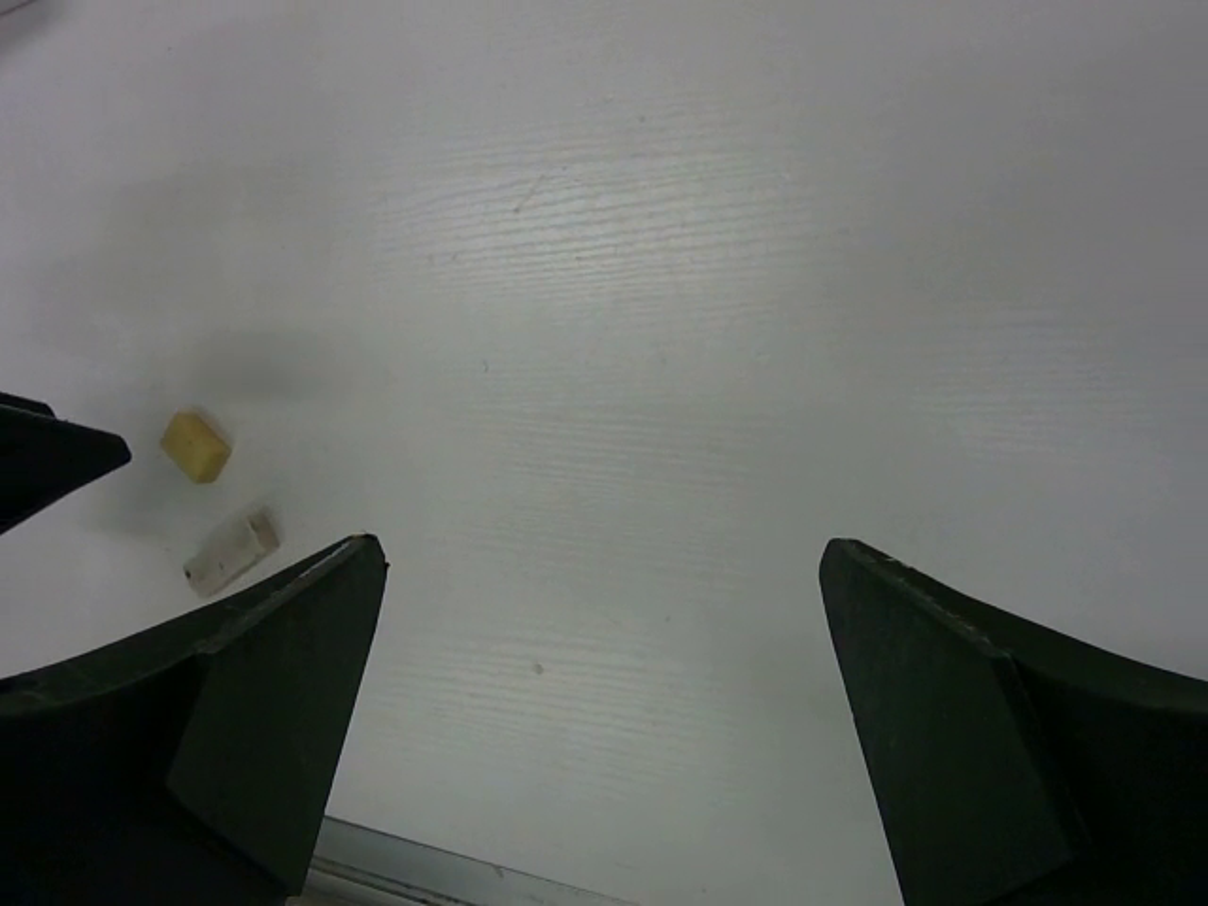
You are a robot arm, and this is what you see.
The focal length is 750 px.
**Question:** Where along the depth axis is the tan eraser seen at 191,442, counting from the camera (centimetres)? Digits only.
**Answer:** 37.4

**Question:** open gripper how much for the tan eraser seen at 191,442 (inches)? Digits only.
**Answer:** 1.0

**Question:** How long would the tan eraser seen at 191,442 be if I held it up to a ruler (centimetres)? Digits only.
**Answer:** 3.7

